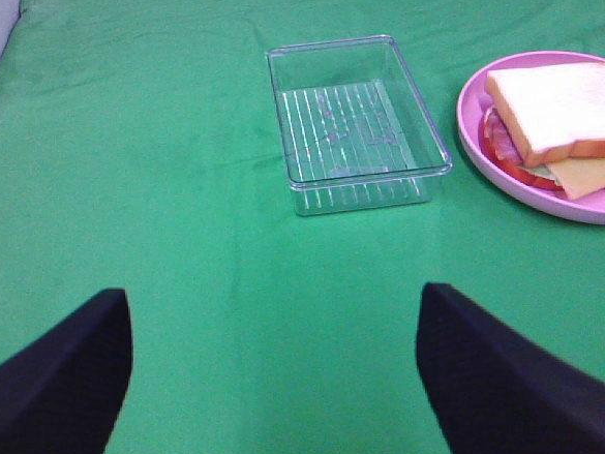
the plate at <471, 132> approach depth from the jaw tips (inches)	14.7
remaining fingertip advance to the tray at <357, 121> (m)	0.408
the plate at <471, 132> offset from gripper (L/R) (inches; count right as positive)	+7.7
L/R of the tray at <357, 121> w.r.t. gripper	right
